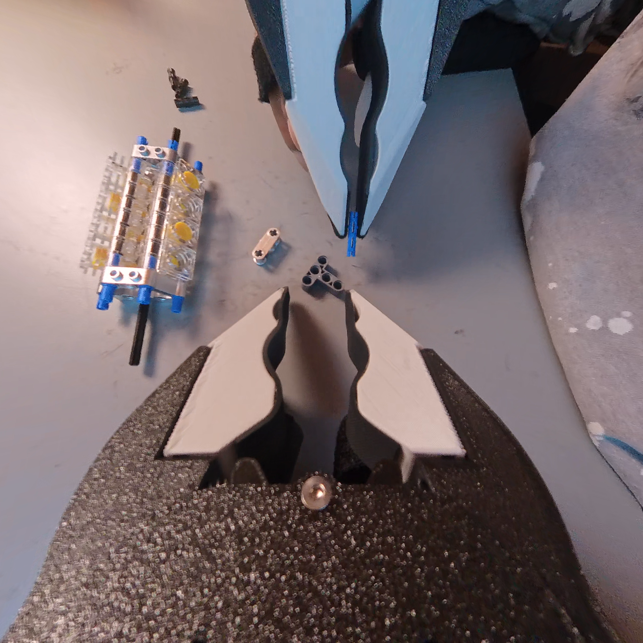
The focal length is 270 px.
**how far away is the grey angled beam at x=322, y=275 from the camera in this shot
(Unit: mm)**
About 159 millimeters from the camera.

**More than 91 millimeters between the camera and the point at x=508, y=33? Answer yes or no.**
yes

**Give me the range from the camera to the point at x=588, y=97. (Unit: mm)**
It's roughly 166 millimeters from the lens.

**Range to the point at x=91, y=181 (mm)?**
Maybe 164 millimeters.

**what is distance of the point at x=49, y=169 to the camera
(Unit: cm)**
16.3 centimeters from the camera.

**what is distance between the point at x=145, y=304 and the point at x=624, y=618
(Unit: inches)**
They're about 11.0 inches apart.

